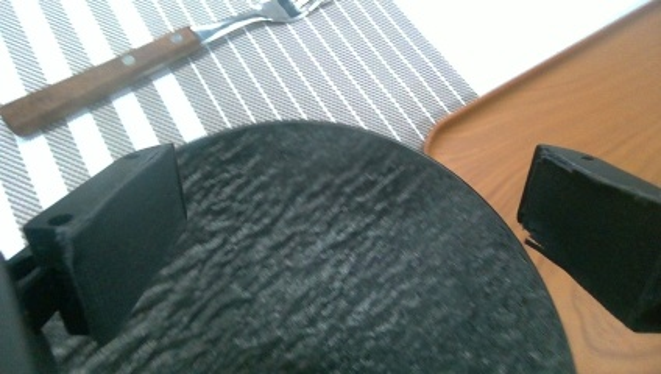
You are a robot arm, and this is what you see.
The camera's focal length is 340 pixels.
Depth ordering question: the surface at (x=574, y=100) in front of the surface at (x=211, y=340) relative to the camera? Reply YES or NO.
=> NO
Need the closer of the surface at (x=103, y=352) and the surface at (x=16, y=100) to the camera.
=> surface at (x=103, y=352)
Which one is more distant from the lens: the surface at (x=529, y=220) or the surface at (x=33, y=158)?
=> surface at (x=33, y=158)
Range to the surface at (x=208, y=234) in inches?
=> 5.5
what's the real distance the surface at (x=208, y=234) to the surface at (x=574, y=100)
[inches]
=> 9.0
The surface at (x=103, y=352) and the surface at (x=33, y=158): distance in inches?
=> 4.0
